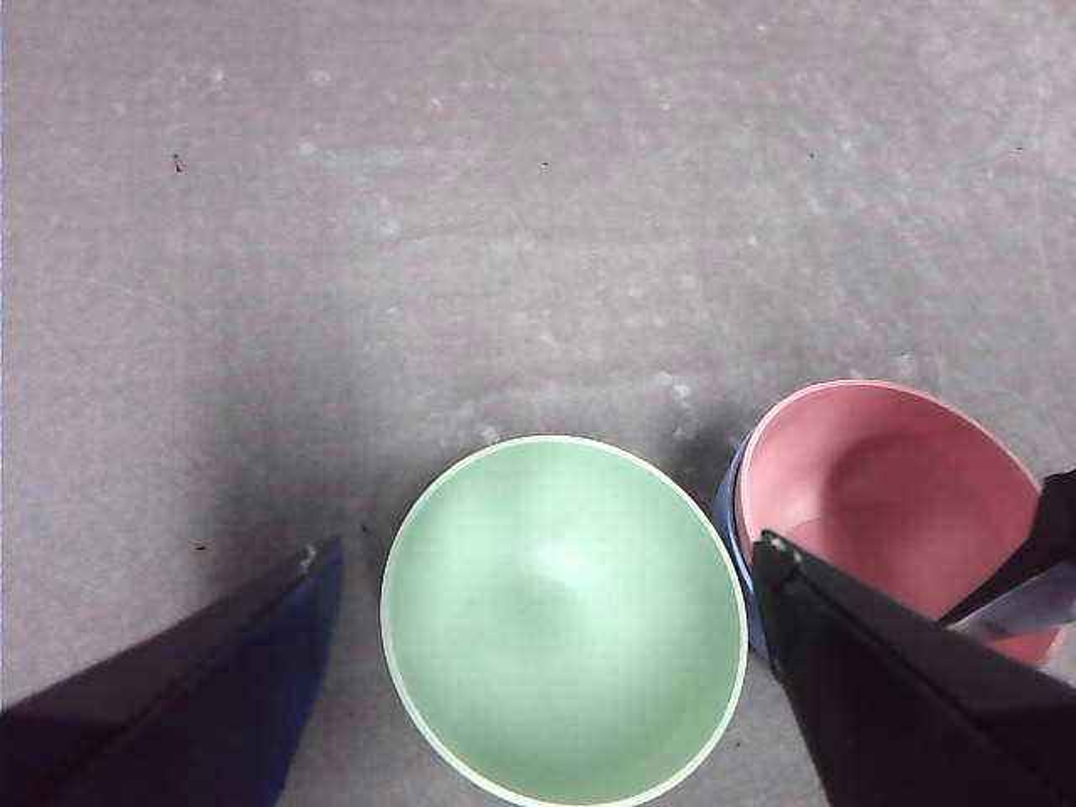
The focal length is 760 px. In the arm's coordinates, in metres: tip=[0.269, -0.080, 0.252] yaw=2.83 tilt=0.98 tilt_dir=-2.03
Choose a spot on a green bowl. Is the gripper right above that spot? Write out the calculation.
Green bowl: pixel (565, 631)
Where the gripper would land: (452, 750)
Offset right in the picture ≈ 0.056 m
Offset up in the picture ≈ 0.066 m
Picture right, in the arm's axes = (cos(yaw), sin(yaw)) = (cos(2.83), sin(2.83)) = (-0.952, 0.307)
Picture up, in the arm's axes = (-sin(yaw), cos(yaw)) = (-0.307, -0.952)
Move = offset right × picture right + offset up × picture up = 0.056 × (-0.952, 0.307) + 0.066 × (-0.307, -0.952) = (-0.074, -0.046) m
Target = tip + move = (0.269, -0.080) + (-0.074, -0.046) = (0.195, -0.126) m
Distance to move = √((-0.074)² + (-0.046)²) = 0.087 m
Lined up (within 0.02 m)? 0.087 ≥ 0.02, so no
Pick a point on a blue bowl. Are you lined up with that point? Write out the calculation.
Blue bowl: pixel (723, 511)
Where the gripper would land: (452, 750)
Offset right in the picture ≈ 0.121 m
Offset up in the picture ≈ 0.108 m
Picture right, in the arm's axes = (cos(yaw), sin(yaw)) = (cos(2.83), sin(2.83)) = (-0.952, 0.307)
Picture up, in the arm's axes = (-sin(yaw), cos(yaw)) = (-0.307, -0.952)
Move = offset right × picture right + offset up × picture up = 0.121 × (-0.952, 0.307) + 0.108 × (-0.307, -0.952) = (-0.148, -0.066) m
Target = tip + move = (0.269, -0.080) + (-0.148, -0.066) = (0.121, -0.146) m
Distance to move = √((-0.148)² + (-0.066)²) = 0.162 m
Lined up (within 0.02 m)? 0.162 ≥ 0.02, so no
